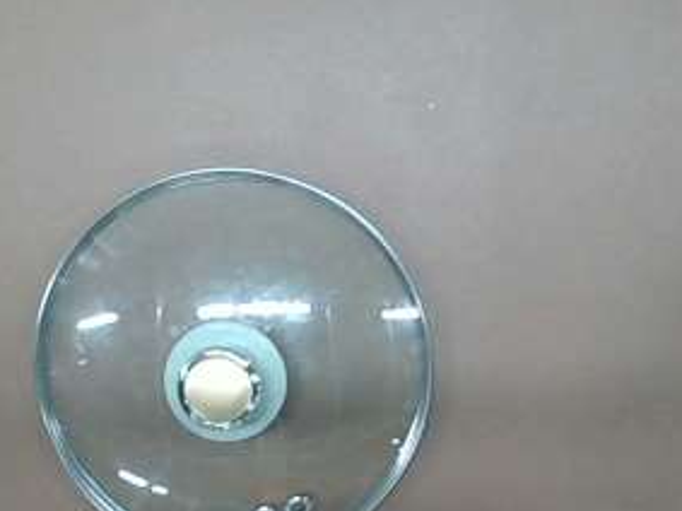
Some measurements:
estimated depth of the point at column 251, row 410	19.9 in
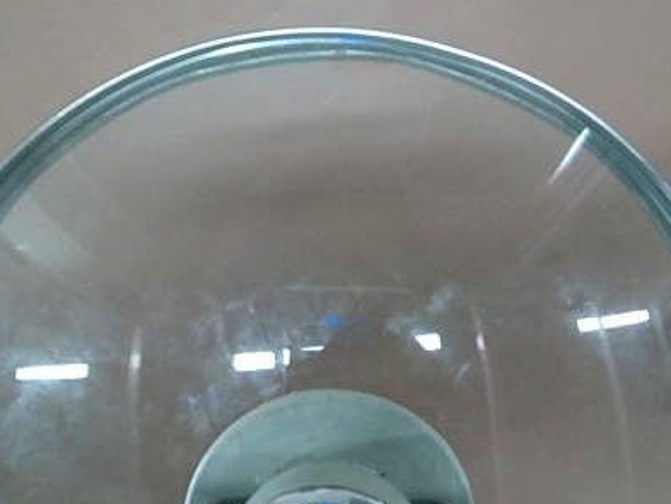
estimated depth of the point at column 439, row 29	16.0 in
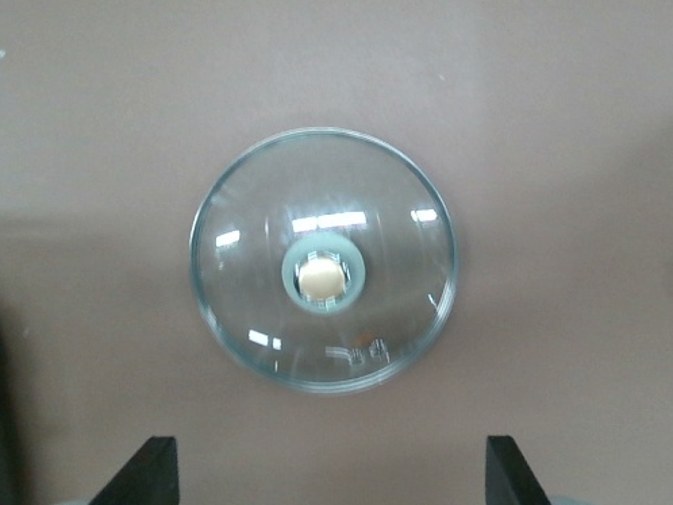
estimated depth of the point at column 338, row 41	17.4 in
